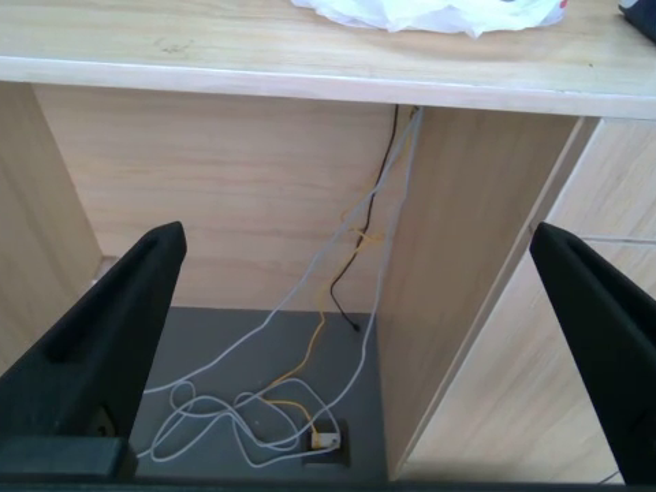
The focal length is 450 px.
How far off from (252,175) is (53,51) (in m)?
0.70

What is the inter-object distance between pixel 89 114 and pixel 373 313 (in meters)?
0.88

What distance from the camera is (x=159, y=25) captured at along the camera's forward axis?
1.301 ft

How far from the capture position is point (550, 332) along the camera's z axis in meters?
0.56

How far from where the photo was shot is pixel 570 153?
0.39m

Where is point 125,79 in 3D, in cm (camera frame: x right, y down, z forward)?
(-14.5, -11.9, 33.5)

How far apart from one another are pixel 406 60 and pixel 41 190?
87.0 cm

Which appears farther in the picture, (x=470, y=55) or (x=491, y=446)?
(x=491, y=446)

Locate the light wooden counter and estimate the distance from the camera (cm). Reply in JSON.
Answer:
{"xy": [234, 75], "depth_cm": 33.3}

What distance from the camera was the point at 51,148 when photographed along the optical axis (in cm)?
97.1

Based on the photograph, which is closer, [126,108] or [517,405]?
[517,405]

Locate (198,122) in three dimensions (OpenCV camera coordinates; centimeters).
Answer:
(-26.0, -25.1, 94.7)

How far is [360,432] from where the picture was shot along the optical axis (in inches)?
45.72

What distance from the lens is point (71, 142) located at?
0.99 meters

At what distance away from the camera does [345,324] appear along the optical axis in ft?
4.45

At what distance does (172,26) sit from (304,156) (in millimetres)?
608

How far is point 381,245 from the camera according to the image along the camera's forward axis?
1173mm
